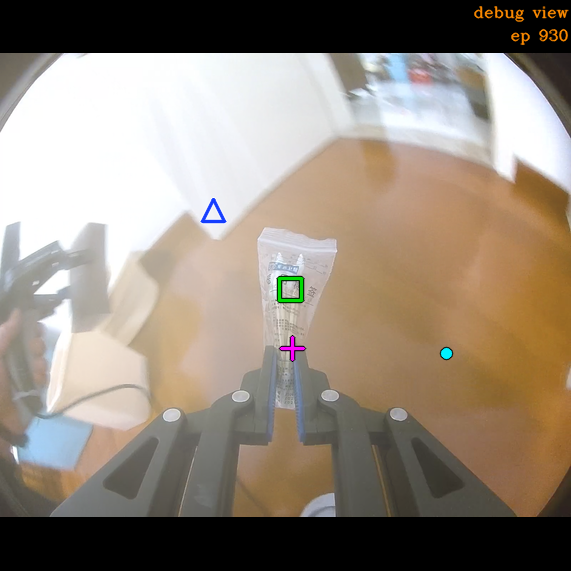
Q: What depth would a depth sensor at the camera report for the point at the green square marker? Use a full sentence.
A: The distance between the lens and the point at the green square marker is 12.3 cm.
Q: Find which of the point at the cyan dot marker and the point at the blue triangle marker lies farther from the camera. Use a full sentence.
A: Of the point at the cyan dot marker and the point at the blue triangle marker, the more remote from the camera is the point at the blue triangle marker.
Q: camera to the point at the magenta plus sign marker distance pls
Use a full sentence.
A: Along the camera's viewing axis, the point at the magenta plus sign marker is 11.1 cm out.
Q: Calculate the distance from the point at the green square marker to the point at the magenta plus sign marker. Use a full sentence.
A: The direct distance between the point at the green square marker and the point at the magenta plus sign marker works out to 3.3 cm.
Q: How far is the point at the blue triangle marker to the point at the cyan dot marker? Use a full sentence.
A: The 3D distance between the point at the blue triangle marker and the point at the cyan dot marker comes to 71.2 cm.
